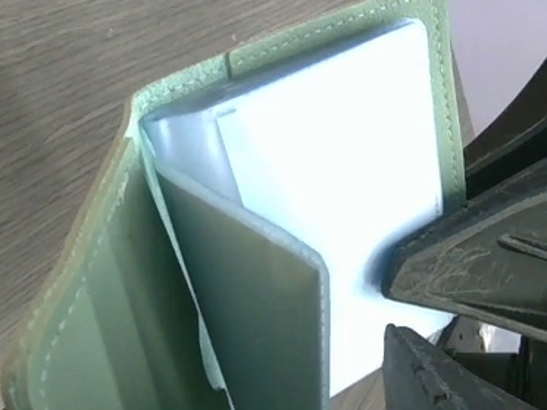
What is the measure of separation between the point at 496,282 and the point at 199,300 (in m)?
0.096

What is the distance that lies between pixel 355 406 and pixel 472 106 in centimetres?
42.4

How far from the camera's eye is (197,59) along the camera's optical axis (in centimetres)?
34.7

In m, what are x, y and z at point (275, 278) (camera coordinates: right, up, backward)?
(0.000, -0.011, -0.092)

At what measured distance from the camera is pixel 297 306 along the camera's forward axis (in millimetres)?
90

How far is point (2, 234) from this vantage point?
9.52 inches

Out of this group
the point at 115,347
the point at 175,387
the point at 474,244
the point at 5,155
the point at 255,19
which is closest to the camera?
the point at 115,347

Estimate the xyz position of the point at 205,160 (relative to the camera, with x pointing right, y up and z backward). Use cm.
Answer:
(-1.4, 0.9, -13.0)

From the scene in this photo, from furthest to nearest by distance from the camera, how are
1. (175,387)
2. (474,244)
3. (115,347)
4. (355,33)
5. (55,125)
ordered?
(55,125) > (474,244) > (355,33) > (175,387) > (115,347)

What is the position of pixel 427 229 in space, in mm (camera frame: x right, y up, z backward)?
(40, -7, -166)

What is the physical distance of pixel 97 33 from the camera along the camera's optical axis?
0.965 feet

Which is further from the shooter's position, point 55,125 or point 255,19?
point 255,19

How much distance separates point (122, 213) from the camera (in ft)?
0.335

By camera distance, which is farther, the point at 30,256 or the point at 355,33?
the point at 30,256

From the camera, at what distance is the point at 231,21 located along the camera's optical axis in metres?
0.377

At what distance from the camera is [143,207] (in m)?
0.111

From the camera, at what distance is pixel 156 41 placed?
1.066ft

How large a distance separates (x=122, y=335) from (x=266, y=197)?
5.4 cm

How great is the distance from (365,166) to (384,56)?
2.5cm

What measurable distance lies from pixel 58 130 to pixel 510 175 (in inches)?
7.13

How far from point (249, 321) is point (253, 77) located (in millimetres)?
55

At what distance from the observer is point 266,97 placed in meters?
0.132
